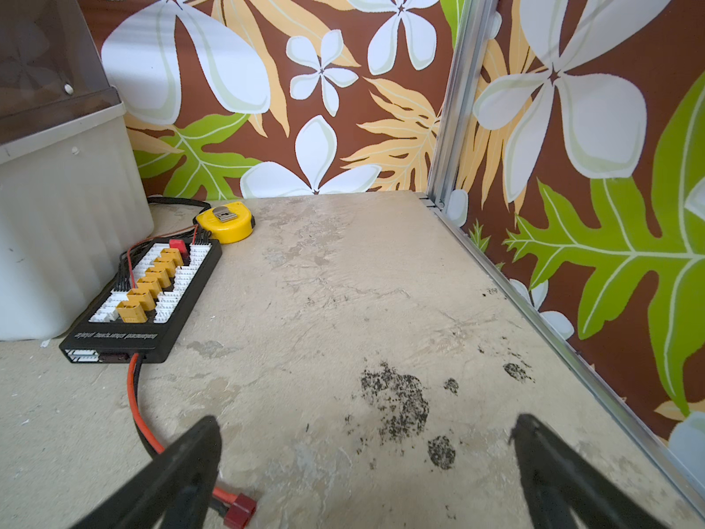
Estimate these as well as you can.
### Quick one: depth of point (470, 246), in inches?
15.5in

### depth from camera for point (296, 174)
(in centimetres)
48.4cm

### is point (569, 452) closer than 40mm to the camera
no

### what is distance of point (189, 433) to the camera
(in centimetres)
8.5cm

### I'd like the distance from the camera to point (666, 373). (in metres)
0.237m

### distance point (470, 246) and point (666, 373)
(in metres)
0.217m

